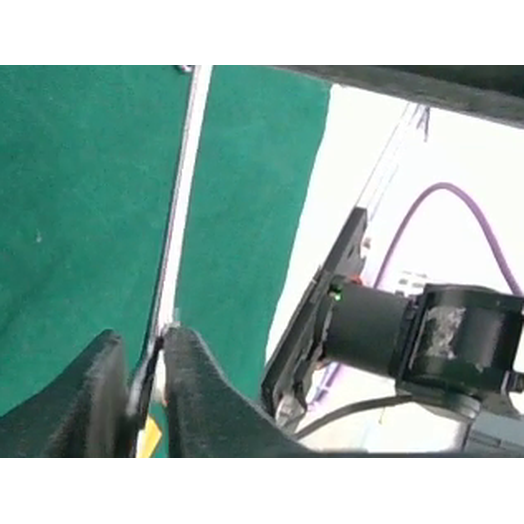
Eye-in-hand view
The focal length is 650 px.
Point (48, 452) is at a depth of 7.5 centimetres.
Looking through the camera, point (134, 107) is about 21.1 centimetres away.
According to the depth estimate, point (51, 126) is 17.5 centimetres from the camera.
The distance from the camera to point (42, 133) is 17.2 centimetres.
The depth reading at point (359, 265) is 58.7 centimetres.
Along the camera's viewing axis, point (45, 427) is 8.4 centimetres out.
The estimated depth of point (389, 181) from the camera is 64.1 centimetres.
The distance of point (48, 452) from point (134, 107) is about 15.5 centimetres.
